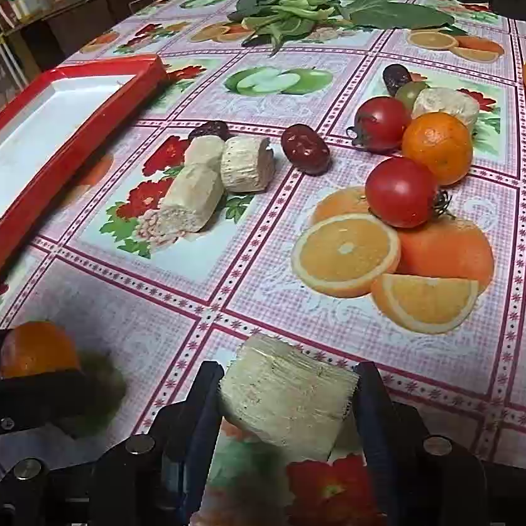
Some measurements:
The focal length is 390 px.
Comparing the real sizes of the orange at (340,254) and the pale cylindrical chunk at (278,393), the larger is the orange.
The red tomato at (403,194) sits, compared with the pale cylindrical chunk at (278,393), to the right in the photo.
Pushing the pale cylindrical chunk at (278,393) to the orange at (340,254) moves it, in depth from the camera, farther
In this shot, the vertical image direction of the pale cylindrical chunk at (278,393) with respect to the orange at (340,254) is down.
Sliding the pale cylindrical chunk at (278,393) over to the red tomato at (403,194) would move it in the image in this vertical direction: up.
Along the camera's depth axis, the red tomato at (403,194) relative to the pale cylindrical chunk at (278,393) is farther.
